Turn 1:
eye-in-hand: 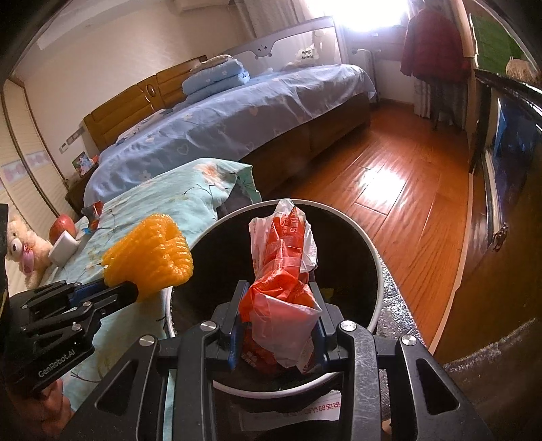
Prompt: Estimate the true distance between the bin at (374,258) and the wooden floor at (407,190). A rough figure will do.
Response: Somewhere around 87 cm.

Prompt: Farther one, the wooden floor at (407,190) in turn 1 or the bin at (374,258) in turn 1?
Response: Looks like the wooden floor.

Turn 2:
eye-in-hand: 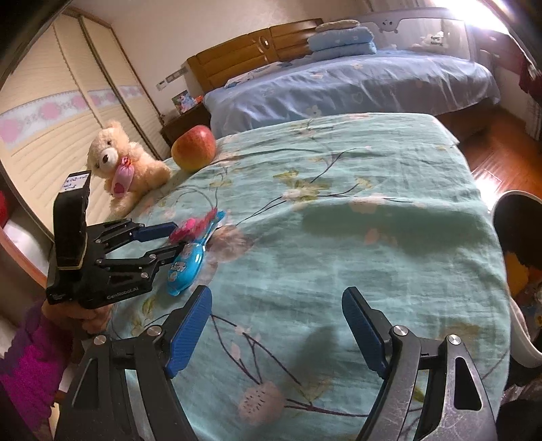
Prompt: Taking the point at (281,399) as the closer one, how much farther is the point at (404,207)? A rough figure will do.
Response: The point at (404,207) sits 4 cm further back.

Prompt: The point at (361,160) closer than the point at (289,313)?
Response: No

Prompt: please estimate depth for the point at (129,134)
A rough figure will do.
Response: About 113 cm from the camera.

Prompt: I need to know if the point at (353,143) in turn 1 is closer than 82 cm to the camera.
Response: No

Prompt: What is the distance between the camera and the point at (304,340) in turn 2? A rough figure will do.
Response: 12 cm from the camera.

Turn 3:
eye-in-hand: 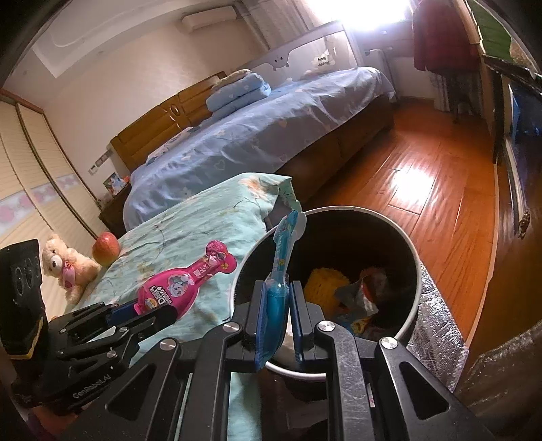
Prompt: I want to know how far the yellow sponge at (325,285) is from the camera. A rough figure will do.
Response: Depth: 25 cm.

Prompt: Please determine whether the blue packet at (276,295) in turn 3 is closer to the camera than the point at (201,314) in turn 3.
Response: Yes

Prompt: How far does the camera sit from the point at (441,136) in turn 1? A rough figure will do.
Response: That's 108 cm.

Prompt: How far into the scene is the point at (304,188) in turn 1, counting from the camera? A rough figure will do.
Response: Roughly 99 cm from the viewpoint.

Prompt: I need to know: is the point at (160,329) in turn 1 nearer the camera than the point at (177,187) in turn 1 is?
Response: Yes

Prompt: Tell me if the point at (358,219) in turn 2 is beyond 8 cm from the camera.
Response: Yes

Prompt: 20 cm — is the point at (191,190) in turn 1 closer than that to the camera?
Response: No

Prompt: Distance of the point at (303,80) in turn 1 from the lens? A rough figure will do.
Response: Depth: 80 cm.

